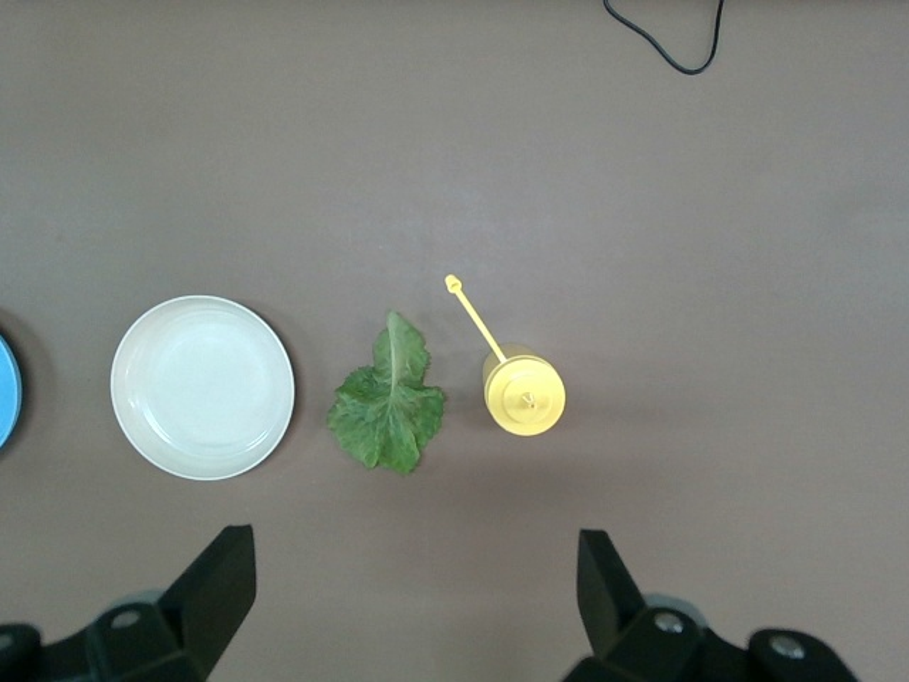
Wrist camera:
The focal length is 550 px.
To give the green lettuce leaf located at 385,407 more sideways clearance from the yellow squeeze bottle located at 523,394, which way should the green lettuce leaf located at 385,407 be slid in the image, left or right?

left

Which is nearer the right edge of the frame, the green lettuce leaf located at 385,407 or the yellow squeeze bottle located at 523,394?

the yellow squeeze bottle

